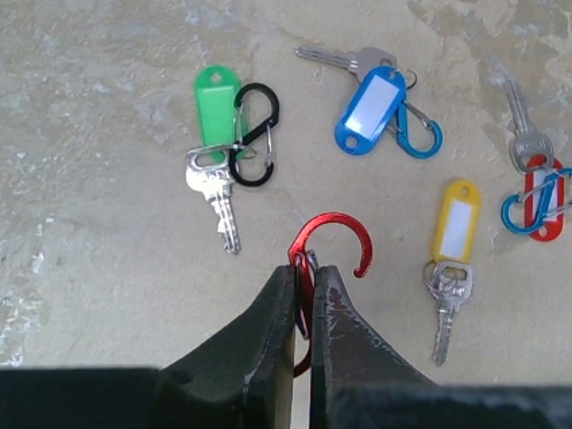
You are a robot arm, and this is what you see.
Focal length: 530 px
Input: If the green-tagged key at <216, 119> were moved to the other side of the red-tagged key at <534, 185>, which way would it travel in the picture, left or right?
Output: Right.
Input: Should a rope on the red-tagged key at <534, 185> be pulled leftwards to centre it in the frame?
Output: Yes.
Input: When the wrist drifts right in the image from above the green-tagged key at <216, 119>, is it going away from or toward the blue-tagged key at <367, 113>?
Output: Toward.
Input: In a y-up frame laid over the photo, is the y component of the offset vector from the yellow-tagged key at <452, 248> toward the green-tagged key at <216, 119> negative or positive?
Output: Positive.
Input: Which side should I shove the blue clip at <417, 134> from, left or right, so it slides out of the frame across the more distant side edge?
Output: Right.
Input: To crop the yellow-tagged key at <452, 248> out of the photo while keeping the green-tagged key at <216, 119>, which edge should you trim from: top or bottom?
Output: Bottom.
